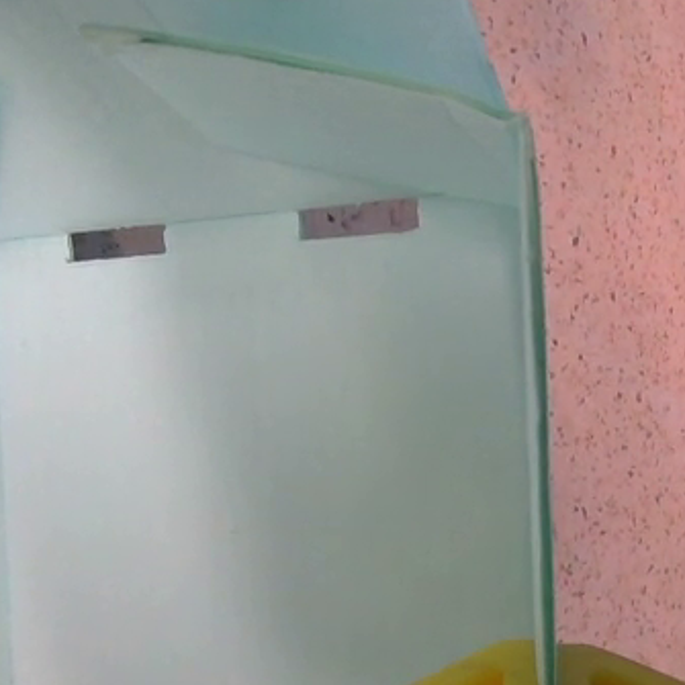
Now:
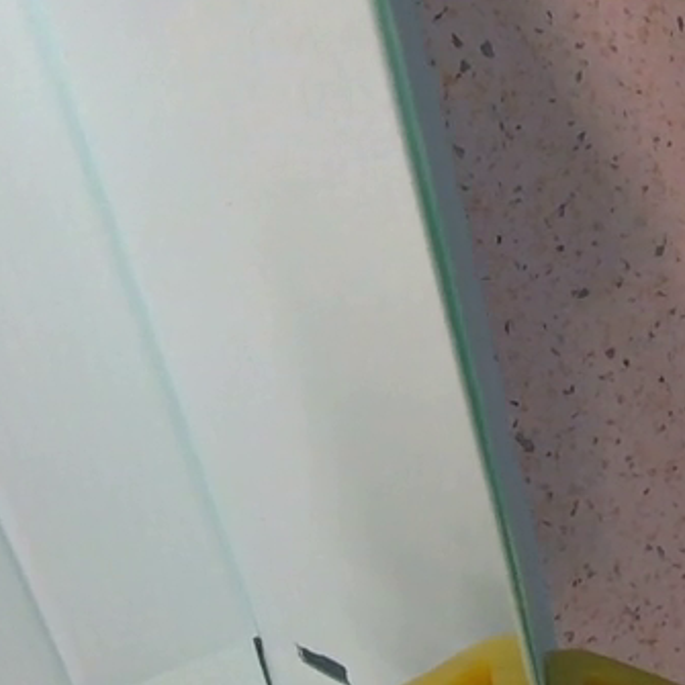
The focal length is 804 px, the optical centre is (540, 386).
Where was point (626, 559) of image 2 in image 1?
[560, 520]
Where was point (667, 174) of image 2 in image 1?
[579, 173]
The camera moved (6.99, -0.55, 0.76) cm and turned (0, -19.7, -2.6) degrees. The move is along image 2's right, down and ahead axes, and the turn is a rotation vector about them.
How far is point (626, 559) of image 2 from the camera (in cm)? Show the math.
Match in image 1: (560, 520)
Lens distortion: small
Without the rotation = (560, 520) rotated by (0, 19.7, 2.6) degrees = (844, 537)
Parallax in x = 844 - 626 = 218 px
Pixels from centre = 844 - 540 = 304 px
Depth = (focal length * move right - pixels from centre * move ahead) / parallax = (804 * 6.99 - 304 * 0.76) / 218 = (5619.96 - 231.04) / 218 = 5388.92 / 218 = 24.7 cm
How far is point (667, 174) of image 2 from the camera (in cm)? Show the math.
Match in image 1: (579, 173)
Lens distortion: small
Without the rotation = (579, 173) rotated by (0, 19.7, 2.6) degrees = (884, 164)
Parallax in x = 884 - 667 = 217 px
Pixels from centre = 884 - 540 = 344 px
Depth = (focal length * move right - pixels from centre * move ahead) / parallax = (804 * 6.99 - 344 * 0.76) / 217 = (5619.96 - 261.44) / 217 = 5358.52 / 217 = 24.7 cm
